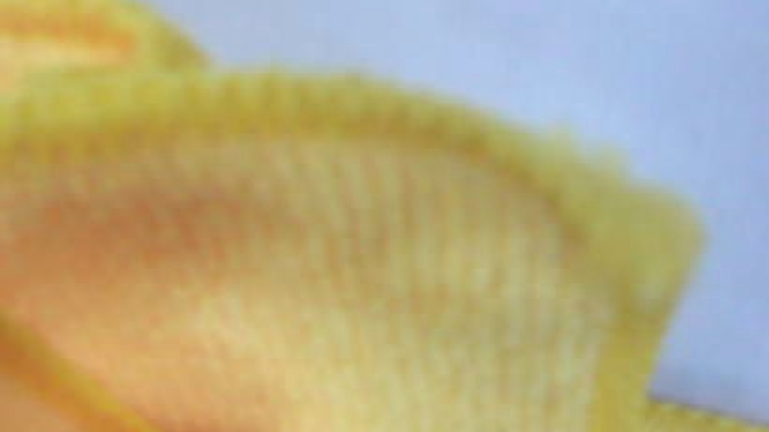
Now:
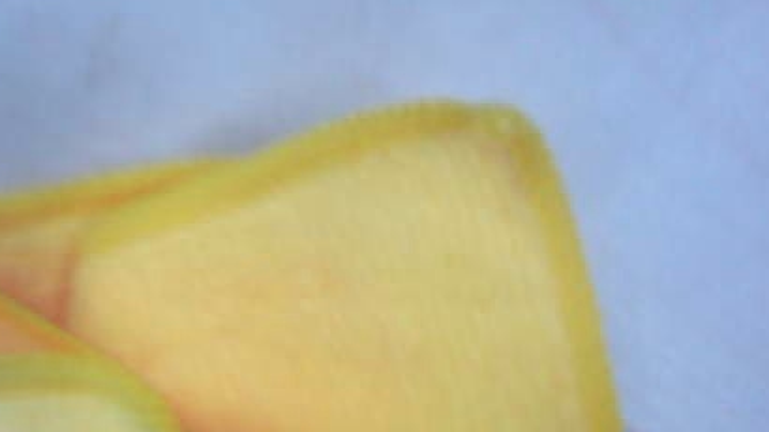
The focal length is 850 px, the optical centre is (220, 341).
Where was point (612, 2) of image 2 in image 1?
out of view
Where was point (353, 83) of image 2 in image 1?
out of view
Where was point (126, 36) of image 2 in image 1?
out of view
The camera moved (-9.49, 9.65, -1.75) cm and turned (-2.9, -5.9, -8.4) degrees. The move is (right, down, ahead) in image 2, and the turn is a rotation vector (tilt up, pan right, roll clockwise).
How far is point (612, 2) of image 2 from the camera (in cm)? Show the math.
Same point in image 1: out of view, so can't triangulate
Depth by eye ≈ 12.3 cm
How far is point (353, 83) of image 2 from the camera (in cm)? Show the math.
Same point in image 1: out of view, so can't triangulate
Depth by eye ≈ 13.2 cm
